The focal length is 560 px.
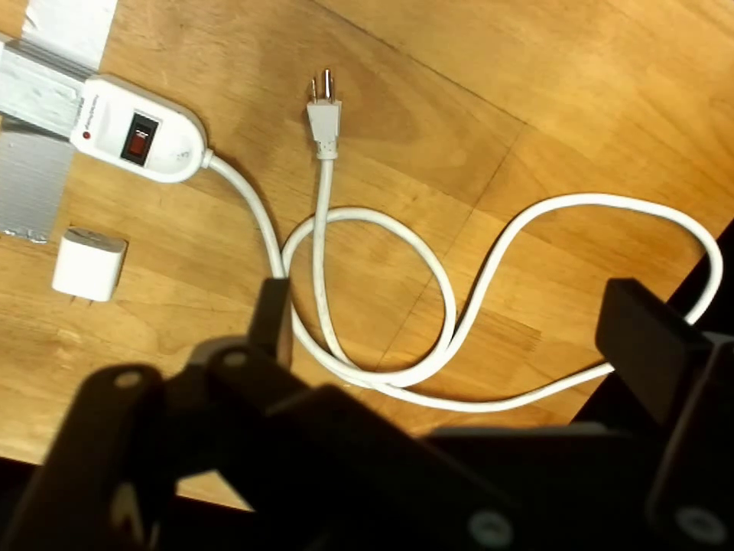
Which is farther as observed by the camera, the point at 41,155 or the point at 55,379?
the point at 55,379

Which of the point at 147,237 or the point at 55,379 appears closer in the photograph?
the point at 147,237

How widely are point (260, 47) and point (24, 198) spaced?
7.88 inches

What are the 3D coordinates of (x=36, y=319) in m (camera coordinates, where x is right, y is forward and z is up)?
(-0.263, 0.439, -0.035)

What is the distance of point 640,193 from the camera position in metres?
0.47

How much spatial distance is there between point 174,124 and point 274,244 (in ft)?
0.36

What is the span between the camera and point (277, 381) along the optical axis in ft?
0.34

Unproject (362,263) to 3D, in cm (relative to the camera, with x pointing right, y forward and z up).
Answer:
(-0.3, 45.3, 1.0)

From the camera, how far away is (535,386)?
54.0 cm

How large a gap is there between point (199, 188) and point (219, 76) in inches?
3.22

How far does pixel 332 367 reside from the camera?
1.548 feet

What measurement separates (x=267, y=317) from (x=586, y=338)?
0.46 m

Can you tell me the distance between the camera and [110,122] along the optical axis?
0.35 metres

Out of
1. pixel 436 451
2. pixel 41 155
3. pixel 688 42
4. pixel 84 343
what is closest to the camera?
pixel 436 451

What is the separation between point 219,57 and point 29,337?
0.27m

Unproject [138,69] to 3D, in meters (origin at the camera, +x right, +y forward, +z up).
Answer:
(-0.150, 0.365, 0.135)

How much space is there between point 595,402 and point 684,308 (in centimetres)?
12.5

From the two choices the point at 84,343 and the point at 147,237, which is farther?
the point at 84,343

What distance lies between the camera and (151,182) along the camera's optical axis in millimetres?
406

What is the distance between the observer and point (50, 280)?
428 millimetres

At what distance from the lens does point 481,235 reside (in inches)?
18.10

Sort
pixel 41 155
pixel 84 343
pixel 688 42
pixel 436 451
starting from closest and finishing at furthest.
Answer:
pixel 436 451 → pixel 41 155 → pixel 688 42 → pixel 84 343

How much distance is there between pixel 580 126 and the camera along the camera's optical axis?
0.44 metres
